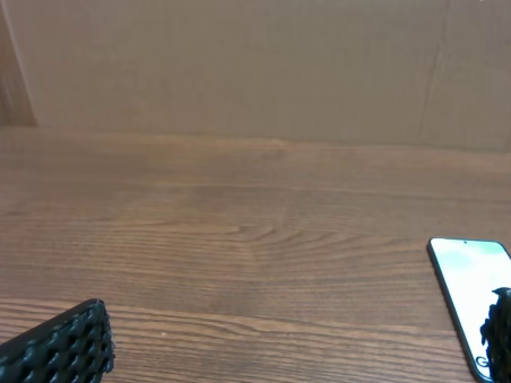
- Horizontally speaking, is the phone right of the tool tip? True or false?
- true
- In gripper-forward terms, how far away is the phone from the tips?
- about 21.1 cm
